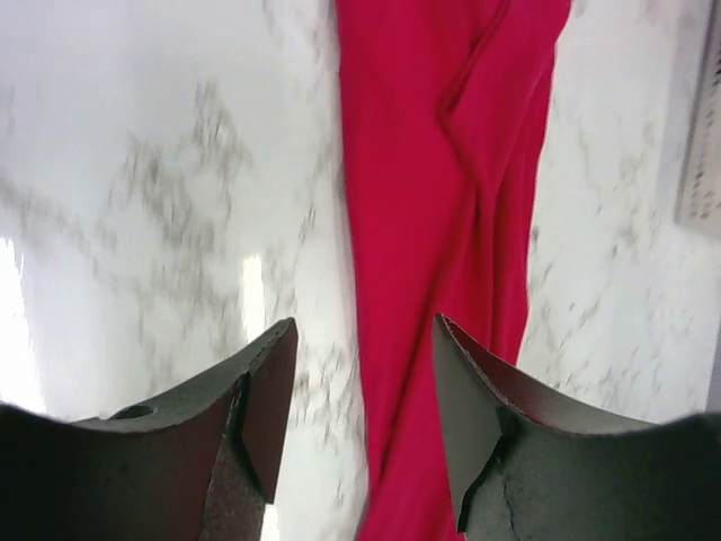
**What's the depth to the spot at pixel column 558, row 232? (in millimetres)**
395 mm, roughly.

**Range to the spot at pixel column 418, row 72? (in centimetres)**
27.7 cm.

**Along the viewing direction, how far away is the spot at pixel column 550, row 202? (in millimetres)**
Estimated at 382 mm.

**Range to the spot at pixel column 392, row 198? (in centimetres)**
Somewhere near 28.9 cm.

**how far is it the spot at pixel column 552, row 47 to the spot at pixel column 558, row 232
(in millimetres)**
Approximately 153 mm.

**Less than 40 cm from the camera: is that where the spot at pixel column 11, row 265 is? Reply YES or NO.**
YES.

